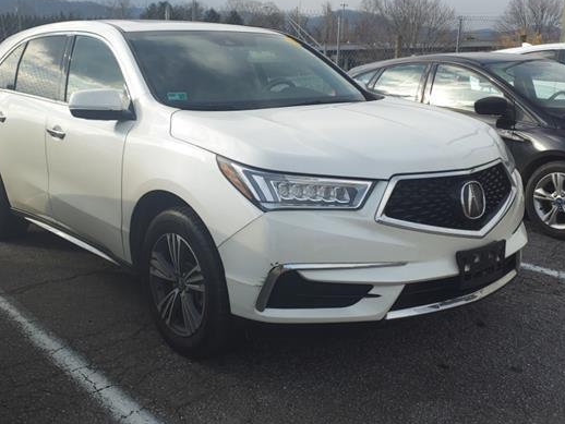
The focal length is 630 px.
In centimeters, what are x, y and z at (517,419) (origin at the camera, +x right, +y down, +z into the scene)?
(99, 88, 274)

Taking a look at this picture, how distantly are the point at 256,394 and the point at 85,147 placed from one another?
175cm

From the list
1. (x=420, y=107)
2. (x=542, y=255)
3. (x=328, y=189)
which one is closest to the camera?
(x=328, y=189)

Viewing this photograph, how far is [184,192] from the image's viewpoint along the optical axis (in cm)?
295

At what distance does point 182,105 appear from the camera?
335 centimetres

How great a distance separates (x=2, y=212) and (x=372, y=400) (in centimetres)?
332

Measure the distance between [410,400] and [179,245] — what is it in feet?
4.21

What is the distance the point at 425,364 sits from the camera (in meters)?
3.19

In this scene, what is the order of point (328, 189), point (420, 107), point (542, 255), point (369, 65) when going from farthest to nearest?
point (369, 65) > point (542, 255) > point (420, 107) > point (328, 189)

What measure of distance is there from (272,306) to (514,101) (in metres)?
3.72

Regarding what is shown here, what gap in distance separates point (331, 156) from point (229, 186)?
0.46 meters

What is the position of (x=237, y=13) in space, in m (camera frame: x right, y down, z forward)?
(-0.99, -4.33, 13.72)

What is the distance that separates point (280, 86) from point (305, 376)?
1737mm

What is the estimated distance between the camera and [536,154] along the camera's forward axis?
209 inches

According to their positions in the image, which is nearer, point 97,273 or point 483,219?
point 483,219

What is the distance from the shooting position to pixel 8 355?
127 inches

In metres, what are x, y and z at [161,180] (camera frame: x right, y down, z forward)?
(-0.59, -0.15, 3.07)

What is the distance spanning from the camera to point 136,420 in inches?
106

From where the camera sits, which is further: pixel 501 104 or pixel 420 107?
pixel 501 104

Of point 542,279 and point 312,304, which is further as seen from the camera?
point 542,279

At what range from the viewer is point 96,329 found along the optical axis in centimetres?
356

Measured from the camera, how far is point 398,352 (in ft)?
10.9

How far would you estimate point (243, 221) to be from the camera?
270 centimetres
